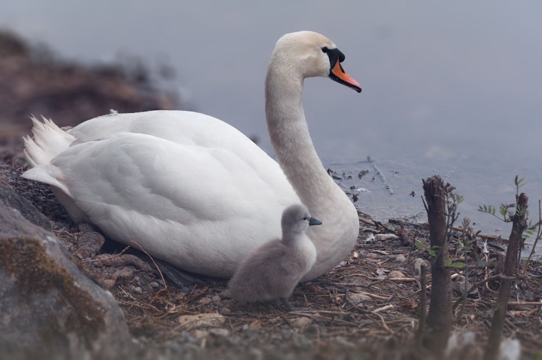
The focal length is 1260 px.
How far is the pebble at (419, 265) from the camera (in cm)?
1116.4
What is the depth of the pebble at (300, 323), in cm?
847.7
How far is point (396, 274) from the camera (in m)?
10.984
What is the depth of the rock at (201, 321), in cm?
846.1
